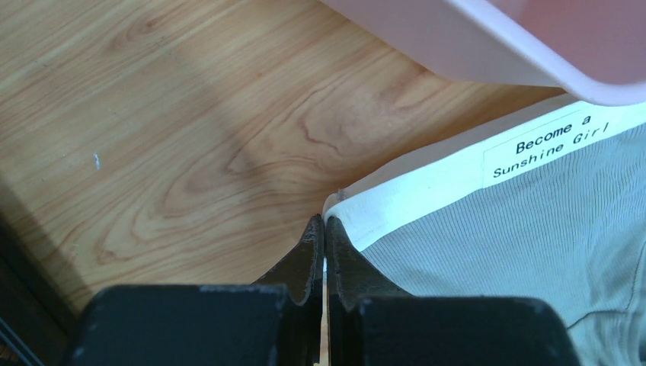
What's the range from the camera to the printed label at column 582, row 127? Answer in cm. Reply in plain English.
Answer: The printed label at column 582, row 127 has a depth from the camera of 16.6 centimeters.
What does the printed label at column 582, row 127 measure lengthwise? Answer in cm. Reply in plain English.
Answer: Measured along its longest side, the printed label at column 582, row 127 is about 7.1 centimeters.
